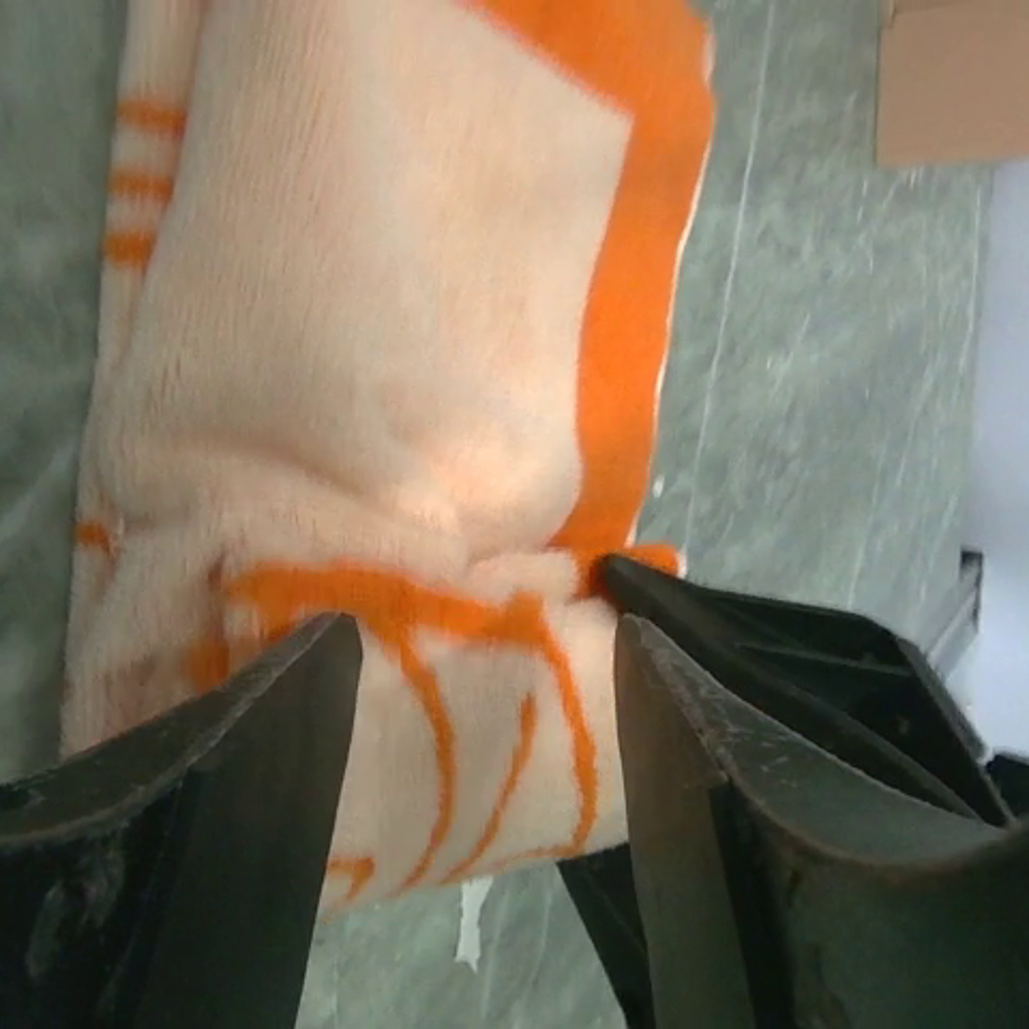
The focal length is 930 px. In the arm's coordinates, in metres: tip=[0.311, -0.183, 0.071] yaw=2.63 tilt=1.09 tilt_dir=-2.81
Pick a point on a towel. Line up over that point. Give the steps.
Towel: at (410, 166)
Where the gripper would land: (383, 605)
Error right in the image ~ 0.029 m
Error up in the image ~ 0.082 m
Image right, in the arm's axes = (cos(yaw), sin(yaw)) = (cos(2.63), sin(2.63)) = (-0.872, 0.490)
Image up, in the arm's axes = (-sin(yaw), cos(yaw)) = (-0.490, -0.872)
Move = error right * image right + error up * image up = 0.029 * (-0.872, 0.490) + 0.082 * (-0.490, -0.872) = (-0.065, -0.057) m
New position = tip + move = (0.311, -0.183) + (-0.065, -0.057) = (0.246, -0.240) m
Length of the move = sqrt((-0.065)**2 + (-0.057)**2) = 0.086 m
Lined up before moving (within 0.02 m)? 0.086 >= 0.02, so no
